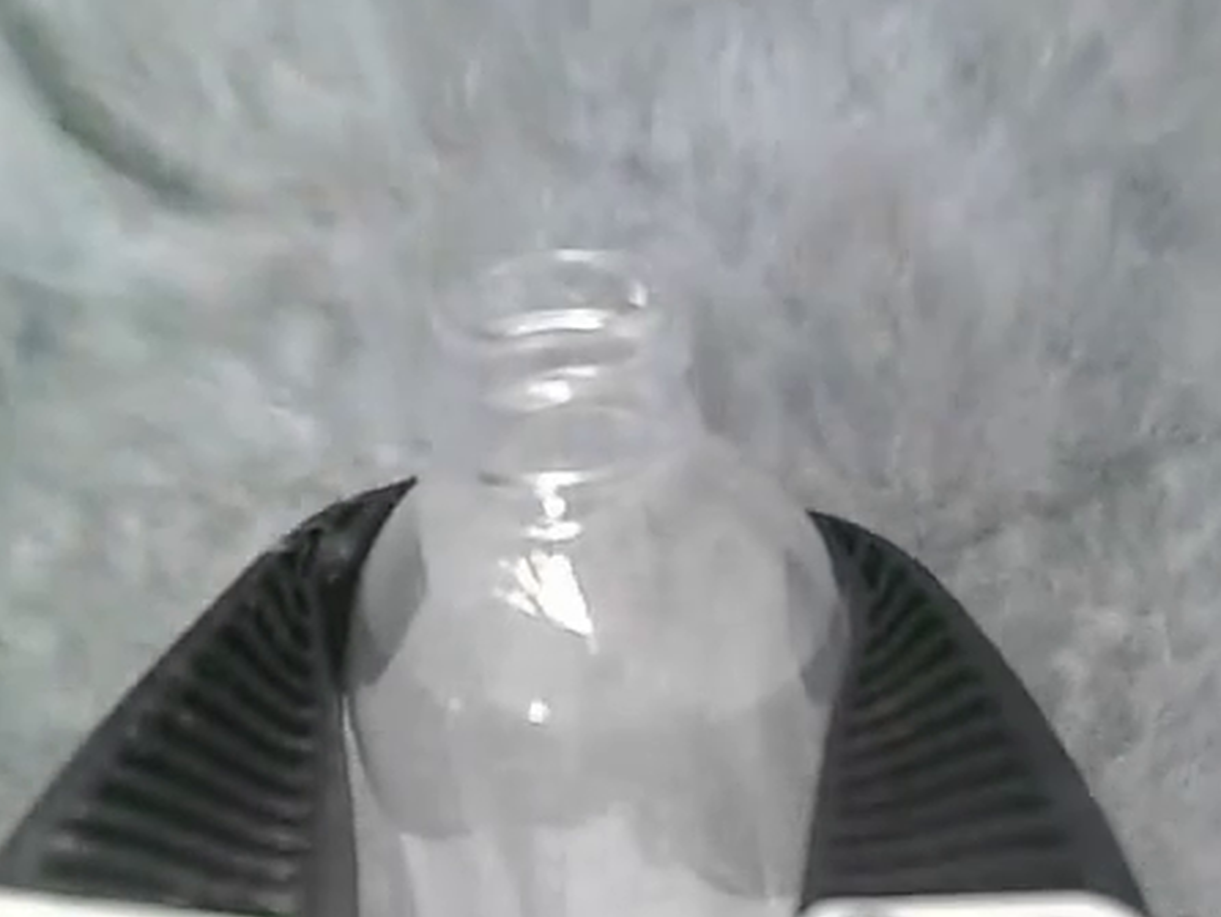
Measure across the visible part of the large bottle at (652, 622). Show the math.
Real size ≈ 4.6 cm
Edge pixels: (354, 622), (841, 622)
Size in pixels = 841 - 354 = 487 px
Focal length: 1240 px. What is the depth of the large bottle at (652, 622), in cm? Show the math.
Depth = focal length * real size / size in pixels = 1240 * 4.6 / 487 = 11.7 cm
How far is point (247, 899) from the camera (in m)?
0.083
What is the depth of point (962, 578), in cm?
18.3
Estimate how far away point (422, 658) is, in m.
0.115
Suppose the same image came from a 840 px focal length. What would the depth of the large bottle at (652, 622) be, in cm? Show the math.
Depth = focal length * real size / size in pixels = 840 * 4.6 / 487 = 7.9 cm
